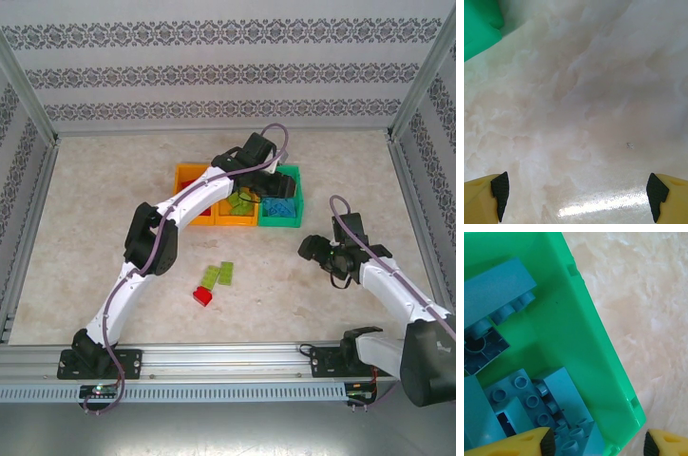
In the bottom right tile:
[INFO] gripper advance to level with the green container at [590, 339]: 0.051 metres
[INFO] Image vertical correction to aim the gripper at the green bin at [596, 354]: up
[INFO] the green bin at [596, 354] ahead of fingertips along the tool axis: 0.050 metres
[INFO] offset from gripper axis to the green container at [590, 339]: left by 0.005 metres, then up by 0.029 metres
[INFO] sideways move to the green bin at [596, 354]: left by 0.002 metres
